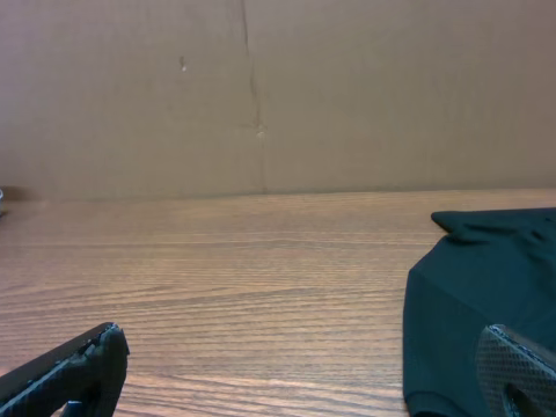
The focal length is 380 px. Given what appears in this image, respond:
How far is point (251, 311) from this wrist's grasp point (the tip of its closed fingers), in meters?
0.303

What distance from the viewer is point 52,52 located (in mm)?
586

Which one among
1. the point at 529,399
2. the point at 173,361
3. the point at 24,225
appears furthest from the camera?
the point at 24,225

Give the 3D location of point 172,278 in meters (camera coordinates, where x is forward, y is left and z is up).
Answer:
(0.457, 0.125, -0.084)

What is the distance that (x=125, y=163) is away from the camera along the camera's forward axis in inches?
26.17

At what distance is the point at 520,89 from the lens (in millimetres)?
515

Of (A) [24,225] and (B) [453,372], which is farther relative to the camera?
(A) [24,225]

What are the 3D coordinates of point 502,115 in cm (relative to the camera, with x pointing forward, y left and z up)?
(53.5, -33.4, 13.9)

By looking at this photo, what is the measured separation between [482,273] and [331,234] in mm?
192

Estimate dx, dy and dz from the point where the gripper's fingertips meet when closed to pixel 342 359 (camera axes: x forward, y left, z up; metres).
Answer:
(0.224, -0.050, -0.095)

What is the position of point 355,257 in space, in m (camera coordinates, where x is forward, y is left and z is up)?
(0.454, -0.095, -0.060)

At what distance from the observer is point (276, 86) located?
56.2cm

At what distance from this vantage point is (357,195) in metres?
0.614

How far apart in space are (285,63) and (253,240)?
25.9 centimetres

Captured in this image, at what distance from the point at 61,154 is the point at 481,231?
67.8 cm

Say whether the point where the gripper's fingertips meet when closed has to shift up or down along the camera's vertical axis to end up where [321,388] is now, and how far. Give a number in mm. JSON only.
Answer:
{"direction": "down", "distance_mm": 108}

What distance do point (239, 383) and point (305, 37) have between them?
44.4 centimetres

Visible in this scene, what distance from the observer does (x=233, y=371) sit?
12.67 inches

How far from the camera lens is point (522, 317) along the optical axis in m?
0.329

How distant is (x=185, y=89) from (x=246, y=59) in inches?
4.20

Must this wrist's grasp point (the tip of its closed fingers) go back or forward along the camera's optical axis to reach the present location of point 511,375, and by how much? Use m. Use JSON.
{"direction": "back", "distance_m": 0.017}

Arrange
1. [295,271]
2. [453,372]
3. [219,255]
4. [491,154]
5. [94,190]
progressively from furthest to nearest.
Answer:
[94,190] > [491,154] > [219,255] > [295,271] > [453,372]

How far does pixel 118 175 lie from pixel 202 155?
0.534 ft

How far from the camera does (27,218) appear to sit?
0.670 meters

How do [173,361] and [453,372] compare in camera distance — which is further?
[173,361]

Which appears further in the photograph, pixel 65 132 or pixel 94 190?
pixel 94 190

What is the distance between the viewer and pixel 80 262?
51.5cm
